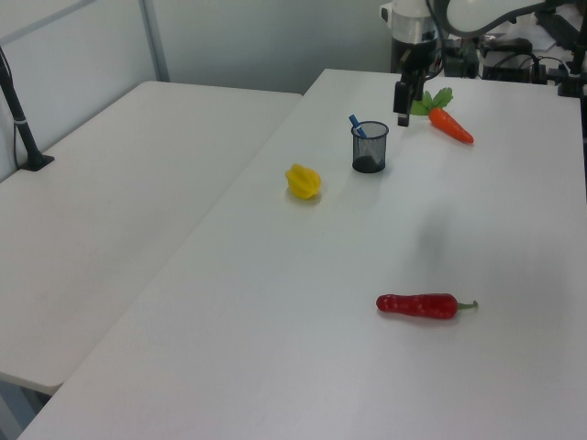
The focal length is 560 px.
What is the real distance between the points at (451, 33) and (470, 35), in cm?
3.1
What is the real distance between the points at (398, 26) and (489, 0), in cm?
18.8
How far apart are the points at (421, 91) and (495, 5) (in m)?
0.326
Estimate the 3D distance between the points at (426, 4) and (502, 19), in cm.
14.2
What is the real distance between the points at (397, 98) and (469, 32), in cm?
20.4
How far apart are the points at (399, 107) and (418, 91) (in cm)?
11.8
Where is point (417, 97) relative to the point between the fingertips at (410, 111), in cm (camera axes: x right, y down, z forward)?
1.9, -3.2, 2.2
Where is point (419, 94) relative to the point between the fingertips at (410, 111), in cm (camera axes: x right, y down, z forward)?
2.2, -3.6, 1.6
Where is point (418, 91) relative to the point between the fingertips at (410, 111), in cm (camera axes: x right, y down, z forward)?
1.9, -4.2, 1.1
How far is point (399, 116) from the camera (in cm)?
106.0
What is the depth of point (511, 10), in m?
0.802
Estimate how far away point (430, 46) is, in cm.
97.5
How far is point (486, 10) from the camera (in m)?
0.801
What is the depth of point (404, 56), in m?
0.990
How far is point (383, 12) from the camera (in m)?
1.011
